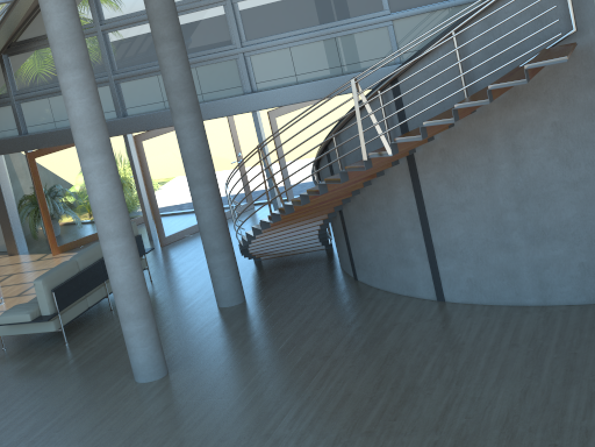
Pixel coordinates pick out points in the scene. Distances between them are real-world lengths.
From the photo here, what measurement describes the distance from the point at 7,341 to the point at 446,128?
22.5 feet

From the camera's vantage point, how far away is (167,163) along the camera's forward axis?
57.9ft

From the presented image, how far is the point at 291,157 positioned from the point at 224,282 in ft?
12.5

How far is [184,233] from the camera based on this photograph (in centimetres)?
1792

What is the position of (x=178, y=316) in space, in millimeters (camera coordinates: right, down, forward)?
(-1548, 1199, 13420)

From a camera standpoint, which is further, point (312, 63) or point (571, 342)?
point (312, 63)

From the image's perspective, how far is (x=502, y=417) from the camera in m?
8.76

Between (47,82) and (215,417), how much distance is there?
10186 mm

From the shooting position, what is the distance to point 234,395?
10.4 m

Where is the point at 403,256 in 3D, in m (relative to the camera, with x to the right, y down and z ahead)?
(1.20, 0.37, 12.09)

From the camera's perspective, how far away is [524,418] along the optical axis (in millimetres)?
8664

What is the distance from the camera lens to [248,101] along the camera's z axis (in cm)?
1649

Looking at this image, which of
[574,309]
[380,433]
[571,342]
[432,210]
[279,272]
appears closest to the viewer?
[380,433]

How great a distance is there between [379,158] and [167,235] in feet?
26.1

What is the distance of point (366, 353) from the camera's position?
10.8m

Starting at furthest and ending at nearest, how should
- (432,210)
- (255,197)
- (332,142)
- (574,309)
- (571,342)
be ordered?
(255,197), (332,142), (432,210), (574,309), (571,342)

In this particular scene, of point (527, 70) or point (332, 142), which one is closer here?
point (527, 70)

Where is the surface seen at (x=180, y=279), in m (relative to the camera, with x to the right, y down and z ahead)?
(-1.72, 0.83, 15.18)

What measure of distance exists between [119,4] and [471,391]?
10390 millimetres

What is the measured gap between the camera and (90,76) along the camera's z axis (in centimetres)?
1059

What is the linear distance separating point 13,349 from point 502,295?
637cm

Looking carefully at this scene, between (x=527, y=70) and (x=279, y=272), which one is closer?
(x=527, y=70)

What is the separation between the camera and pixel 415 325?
11.3 meters
